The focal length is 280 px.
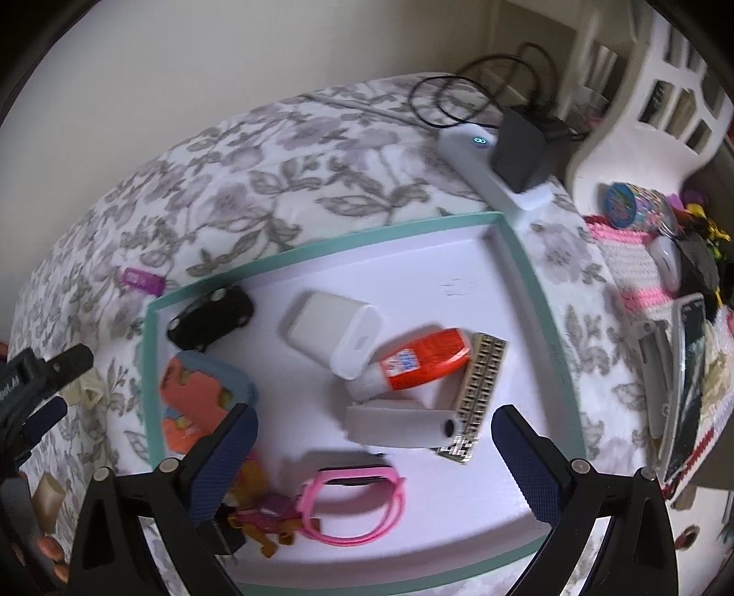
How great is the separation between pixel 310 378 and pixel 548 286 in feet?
0.630

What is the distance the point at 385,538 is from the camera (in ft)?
0.478

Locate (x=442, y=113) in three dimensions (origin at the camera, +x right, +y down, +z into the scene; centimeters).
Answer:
(8.5, -25.5, 26.6)

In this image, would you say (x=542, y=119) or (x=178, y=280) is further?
(x=178, y=280)

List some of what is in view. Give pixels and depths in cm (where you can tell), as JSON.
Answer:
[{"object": "tray", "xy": [321, 248], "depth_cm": 18.4}, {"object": "phone", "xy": [688, 381]}, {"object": "black adapter", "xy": [519, 156], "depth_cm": 15.8}, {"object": "white chair", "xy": [623, 148]}, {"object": "black toy car", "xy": [211, 317], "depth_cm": 17.4}]

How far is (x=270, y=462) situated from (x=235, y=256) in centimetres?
17.0

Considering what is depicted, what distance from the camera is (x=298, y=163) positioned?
247mm

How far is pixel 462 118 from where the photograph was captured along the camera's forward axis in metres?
0.257

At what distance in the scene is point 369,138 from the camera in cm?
25.2

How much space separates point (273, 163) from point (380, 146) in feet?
0.372

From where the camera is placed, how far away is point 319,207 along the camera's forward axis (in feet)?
0.743

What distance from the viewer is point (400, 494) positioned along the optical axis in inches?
5.55

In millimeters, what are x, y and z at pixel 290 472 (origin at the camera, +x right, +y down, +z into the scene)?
(-54, 99, 163)

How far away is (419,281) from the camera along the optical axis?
0.197 metres

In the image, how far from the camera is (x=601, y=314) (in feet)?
0.591

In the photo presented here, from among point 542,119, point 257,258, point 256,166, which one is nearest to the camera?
point 542,119

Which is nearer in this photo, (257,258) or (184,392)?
(184,392)

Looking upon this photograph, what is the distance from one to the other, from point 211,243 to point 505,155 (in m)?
0.260
